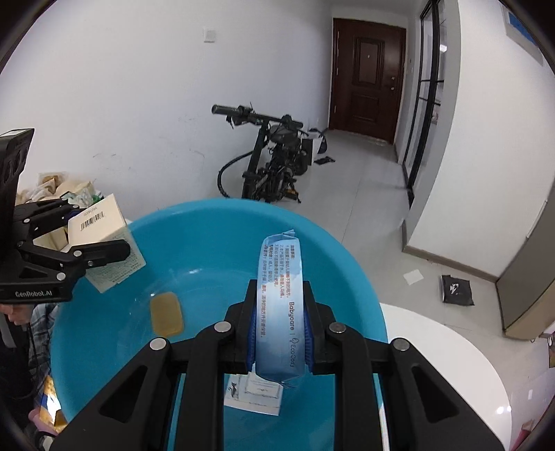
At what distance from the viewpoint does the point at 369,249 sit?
4.417 ft

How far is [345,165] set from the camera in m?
2.328

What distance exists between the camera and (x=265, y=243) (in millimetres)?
120

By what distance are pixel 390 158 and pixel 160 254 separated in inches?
122.77

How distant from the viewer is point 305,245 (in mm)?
228

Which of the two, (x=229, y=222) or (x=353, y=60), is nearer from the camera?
(x=229, y=222)

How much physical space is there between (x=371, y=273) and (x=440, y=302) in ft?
1.706

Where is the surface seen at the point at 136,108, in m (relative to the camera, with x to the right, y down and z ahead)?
(-0.557, -0.494, 0.610)

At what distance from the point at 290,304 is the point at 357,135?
3926mm

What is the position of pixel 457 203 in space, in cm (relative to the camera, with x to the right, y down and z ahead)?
(108.2, -17.3, 92.9)

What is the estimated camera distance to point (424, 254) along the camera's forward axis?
1.244m

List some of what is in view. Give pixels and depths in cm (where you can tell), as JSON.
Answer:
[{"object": "black bag", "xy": [456, 290]}, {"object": "blue Babycare packet", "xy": [279, 302], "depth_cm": 9.7}, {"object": "white round table", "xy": [451, 364]}, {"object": "box", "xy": [99, 222], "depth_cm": 13.7}, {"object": "electric bike", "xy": [274, 163], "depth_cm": 128.6}, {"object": "tan flat bar", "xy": [167, 314], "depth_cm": 24.0}]

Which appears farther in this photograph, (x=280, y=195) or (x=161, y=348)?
(x=280, y=195)

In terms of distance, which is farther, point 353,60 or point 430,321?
point 353,60

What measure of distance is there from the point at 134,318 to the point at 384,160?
9.965ft

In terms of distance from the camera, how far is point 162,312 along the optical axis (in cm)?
24.2

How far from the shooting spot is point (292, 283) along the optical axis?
103 millimetres

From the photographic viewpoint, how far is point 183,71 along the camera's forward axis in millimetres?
719
